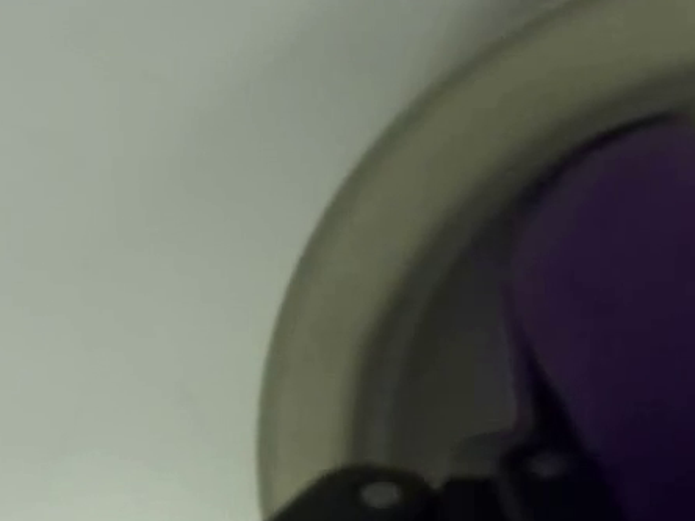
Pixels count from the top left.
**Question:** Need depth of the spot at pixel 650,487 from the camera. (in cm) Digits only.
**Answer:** 12.6

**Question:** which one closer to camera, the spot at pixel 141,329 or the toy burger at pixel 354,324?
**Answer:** toy burger not found

